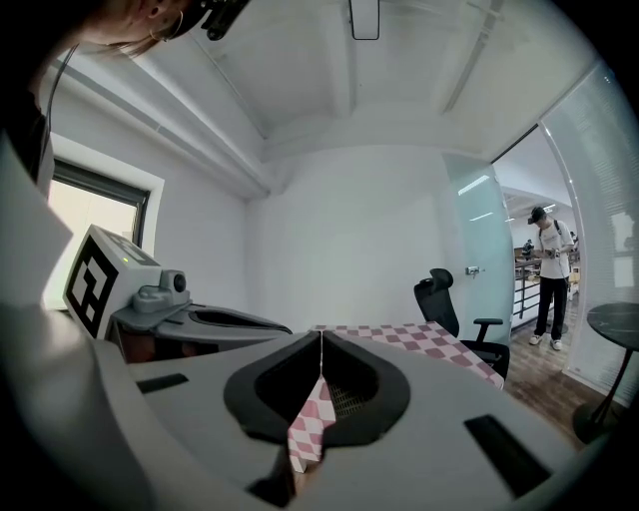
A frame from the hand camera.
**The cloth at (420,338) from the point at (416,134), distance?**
224.1 centimetres.

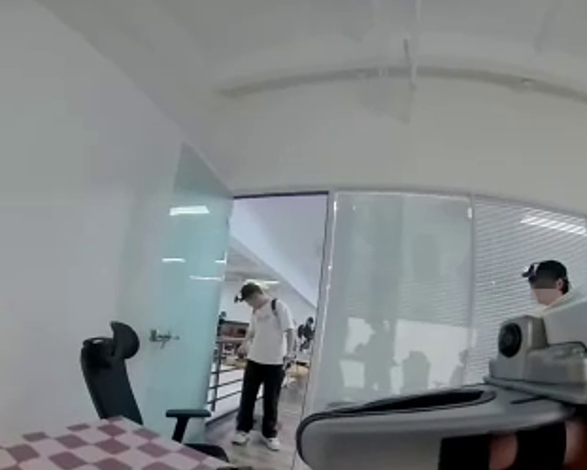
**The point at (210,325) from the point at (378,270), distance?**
141.0 centimetres.

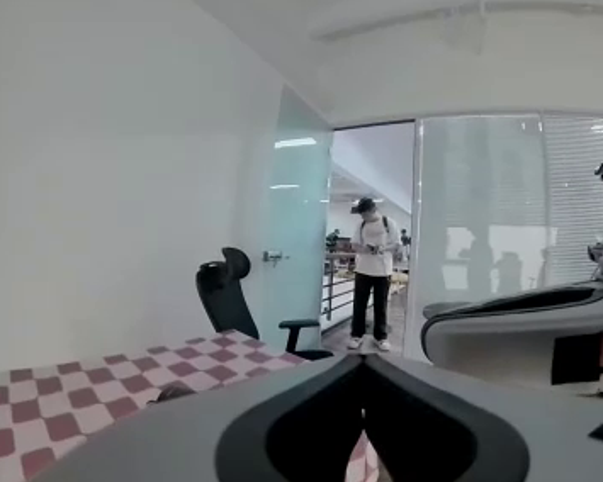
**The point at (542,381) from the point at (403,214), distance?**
293.8 centimetres.

